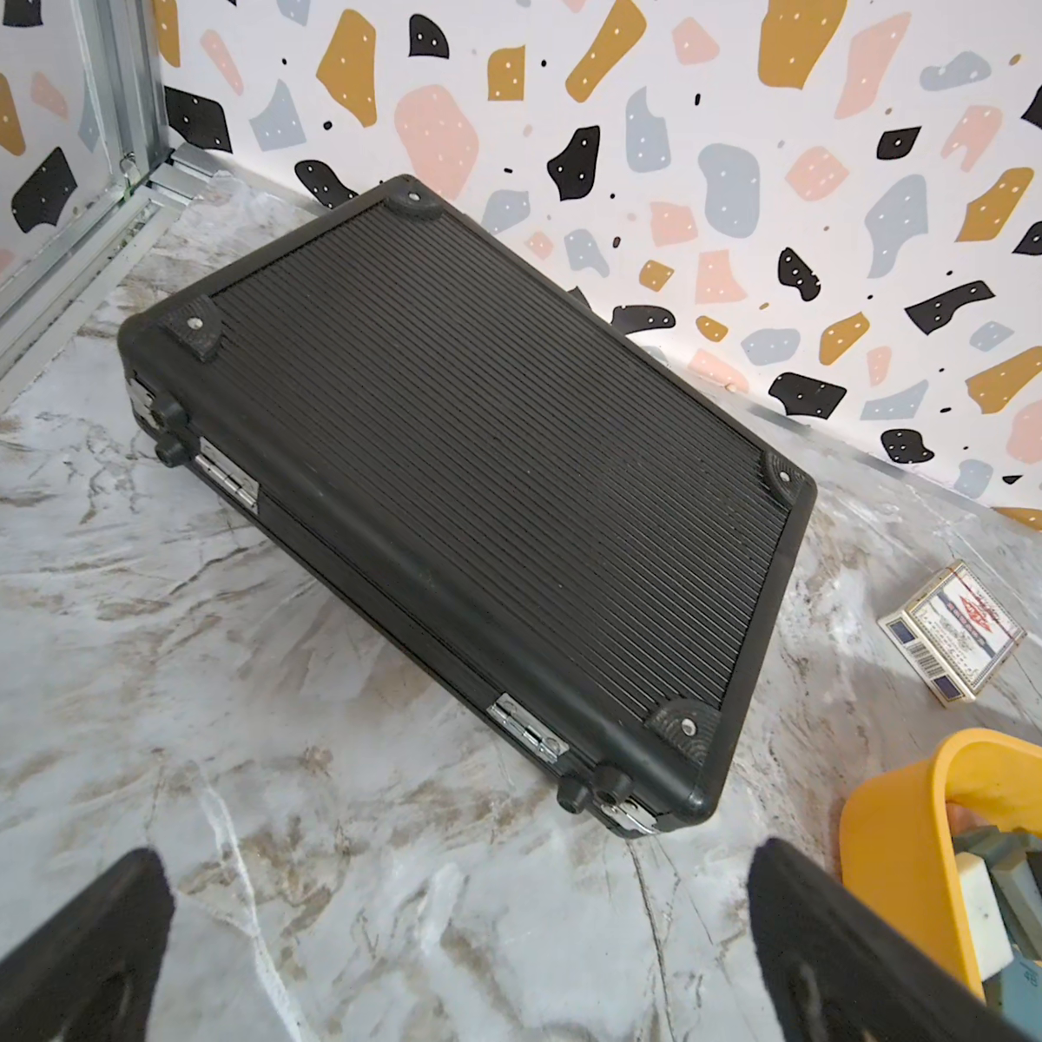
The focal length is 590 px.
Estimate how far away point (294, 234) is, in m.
0.294
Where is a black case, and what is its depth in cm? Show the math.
Location: (517, 493)
Endpoints: (242, 259), (749, 696)
Span in pixels = sqrt((749 - 242)^2 + (696 - 259)^2) = 669 px
Physical span ≈ 28.8 cm
Distance = focal length * physical span / span in pixels = 590 * 28.8 / 669 = 25.4 cm
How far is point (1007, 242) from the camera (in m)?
0.361
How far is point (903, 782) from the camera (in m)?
0.259
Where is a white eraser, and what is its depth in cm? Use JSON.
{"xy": [992, 949], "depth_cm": 25.5}
